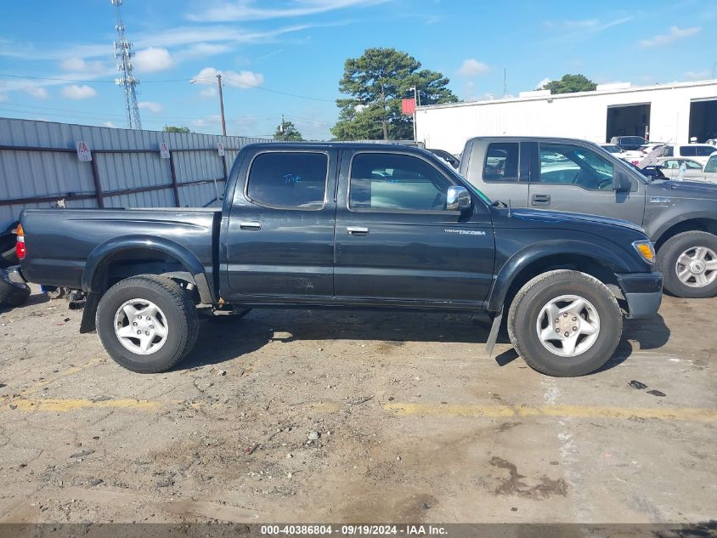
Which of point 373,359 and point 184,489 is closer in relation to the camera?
point 184,489

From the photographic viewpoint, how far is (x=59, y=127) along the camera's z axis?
1160 cm

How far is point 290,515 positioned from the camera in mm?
2961

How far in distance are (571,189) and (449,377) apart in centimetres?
347

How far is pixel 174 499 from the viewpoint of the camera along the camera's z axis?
3111 mm

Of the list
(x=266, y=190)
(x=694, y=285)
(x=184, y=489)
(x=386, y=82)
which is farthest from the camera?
(x=386, y=82)

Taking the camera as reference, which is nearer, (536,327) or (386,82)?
(536,327)

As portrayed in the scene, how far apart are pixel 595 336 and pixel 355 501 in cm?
254

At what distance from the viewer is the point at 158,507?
304 cm

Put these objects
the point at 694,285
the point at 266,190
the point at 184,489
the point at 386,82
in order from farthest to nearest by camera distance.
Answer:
the point at 386,82
the point at 694,285
the point at 266,190
the point at 184,489

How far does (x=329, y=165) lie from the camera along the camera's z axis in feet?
16.0

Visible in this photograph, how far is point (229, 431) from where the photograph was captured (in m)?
3.86

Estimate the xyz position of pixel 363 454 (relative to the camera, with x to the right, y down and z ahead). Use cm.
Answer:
(3, 115, 354)

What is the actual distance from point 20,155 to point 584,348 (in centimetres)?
1026

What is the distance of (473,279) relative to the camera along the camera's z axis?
4680 millimetres

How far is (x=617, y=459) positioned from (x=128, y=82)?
5817cm

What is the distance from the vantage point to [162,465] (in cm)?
346

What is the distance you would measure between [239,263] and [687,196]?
5.42m

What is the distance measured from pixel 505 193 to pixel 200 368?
4.24 meters

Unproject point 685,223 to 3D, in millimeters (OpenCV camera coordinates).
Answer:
(4023, -555, 7050)

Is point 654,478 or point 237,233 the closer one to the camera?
point 654,478

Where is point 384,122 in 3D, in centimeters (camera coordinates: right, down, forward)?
(253, -1427, 5588)

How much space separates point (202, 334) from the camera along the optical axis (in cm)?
600
